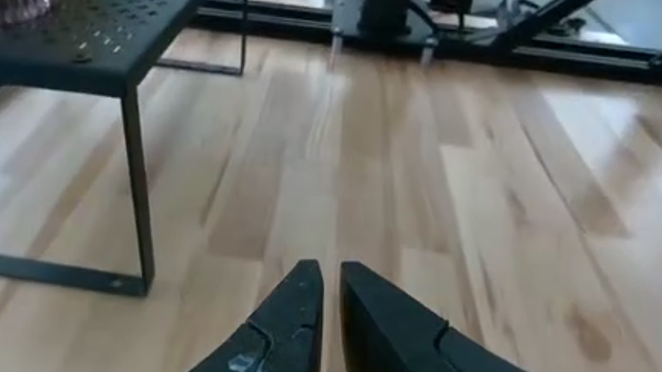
In this photo, does the spot at pixel x=224, y=10 lie less than 1000 mm from the point the shot was taken from? True or false? -> True
Checking: how far is the spot at pixel x=500, y=354 from my camera right now? No need to be exact. -> Approx. 285 mm
Where along the depth axis is the spot at pixel x=79, y=114, counting from the camera? No need to be exact. -> Approx. 426 mm
Which one is more in the foreground, the spot at pixel x=567, y=277 or the spot at pixel x=216, y=145? -> The spot at pixel x=567, y=277
